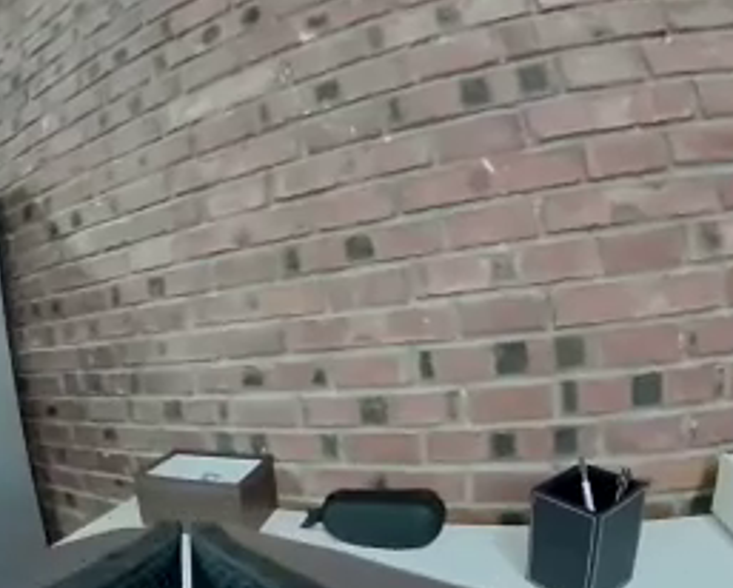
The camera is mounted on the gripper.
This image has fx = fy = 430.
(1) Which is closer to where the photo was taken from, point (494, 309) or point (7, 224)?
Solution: Point (494, 309), it seems.
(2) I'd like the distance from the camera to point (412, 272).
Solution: 62.3 centimetres.
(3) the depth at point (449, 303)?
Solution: Maybe 61.7 centimetres.
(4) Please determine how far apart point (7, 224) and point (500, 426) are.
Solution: Around 108.8 centimetres, point to point.
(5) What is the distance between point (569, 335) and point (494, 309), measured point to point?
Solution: The distance is about 10.3 centimetres.
